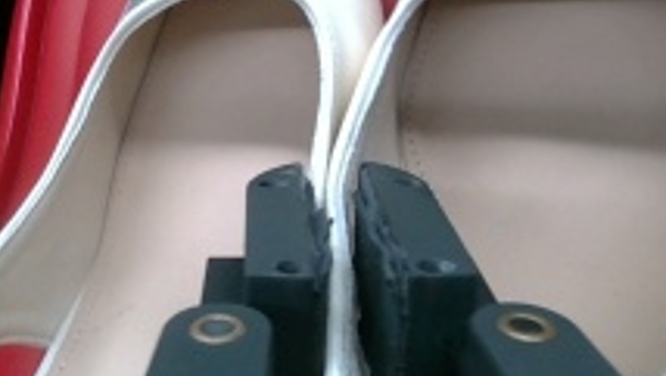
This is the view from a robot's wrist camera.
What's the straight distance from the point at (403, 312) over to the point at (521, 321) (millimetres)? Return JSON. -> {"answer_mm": 13}
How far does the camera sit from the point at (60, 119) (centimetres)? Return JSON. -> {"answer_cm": 23.0}
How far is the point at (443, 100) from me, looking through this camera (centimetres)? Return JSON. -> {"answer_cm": 14.7}
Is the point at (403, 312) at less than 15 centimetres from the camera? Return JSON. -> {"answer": true}
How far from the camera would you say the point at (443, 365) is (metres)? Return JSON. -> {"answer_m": 0.079}
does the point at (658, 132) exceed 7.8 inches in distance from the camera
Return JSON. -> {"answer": false}
